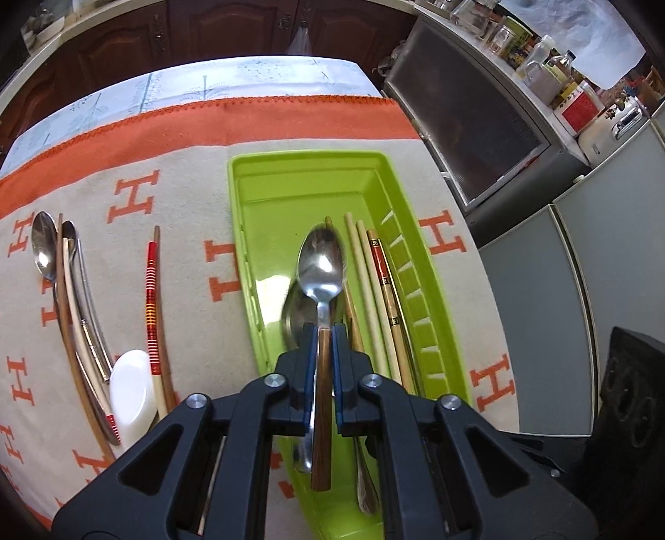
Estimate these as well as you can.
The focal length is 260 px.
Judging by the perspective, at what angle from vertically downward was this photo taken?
~24°.

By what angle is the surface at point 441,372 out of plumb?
~8°.

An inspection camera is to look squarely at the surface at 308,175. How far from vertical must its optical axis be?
~78°.

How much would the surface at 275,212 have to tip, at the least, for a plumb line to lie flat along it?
~88°.

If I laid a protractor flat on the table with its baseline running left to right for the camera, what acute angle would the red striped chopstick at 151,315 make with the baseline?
~81°.

